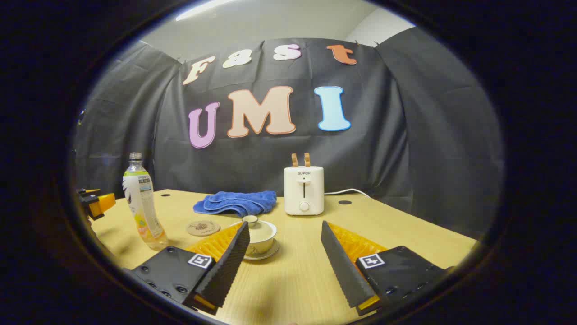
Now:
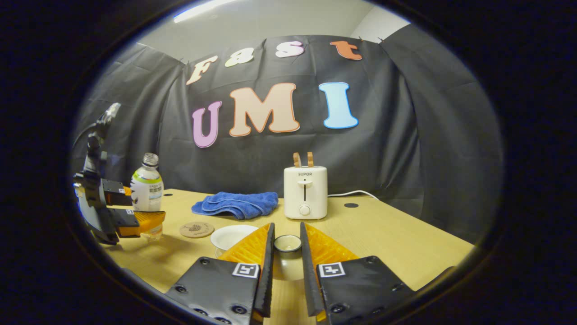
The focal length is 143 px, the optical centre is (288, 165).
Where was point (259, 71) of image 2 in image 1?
[257, 74]
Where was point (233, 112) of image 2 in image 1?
[231, 114]
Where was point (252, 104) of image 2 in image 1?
[250, 106]
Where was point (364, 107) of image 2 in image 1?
[356, 111]
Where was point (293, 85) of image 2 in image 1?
[290, 89]
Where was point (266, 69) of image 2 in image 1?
[264, 71]
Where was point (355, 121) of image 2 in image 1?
[348, 123]
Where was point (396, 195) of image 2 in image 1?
[387, 193]
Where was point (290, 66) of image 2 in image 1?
[287, 69]
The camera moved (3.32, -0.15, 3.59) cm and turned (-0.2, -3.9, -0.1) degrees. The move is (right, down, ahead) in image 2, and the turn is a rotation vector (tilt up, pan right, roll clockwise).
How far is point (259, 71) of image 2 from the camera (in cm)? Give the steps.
Match in image 1: (257, 74)
Lens distortion: too large to triangulate
Depth ≈ 76.2 cm
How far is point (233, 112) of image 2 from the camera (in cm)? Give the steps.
Match in image 1: (231, 114)
Lens distortion: too large to triangulate
Depth ≈ 80.1 cm
